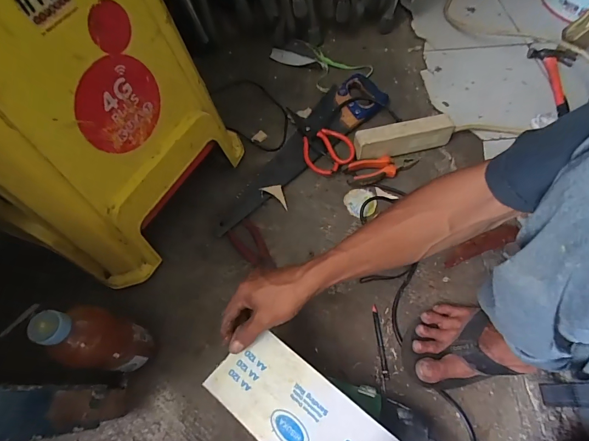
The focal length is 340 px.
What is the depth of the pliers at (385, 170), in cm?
67.6
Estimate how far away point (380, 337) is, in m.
0.538
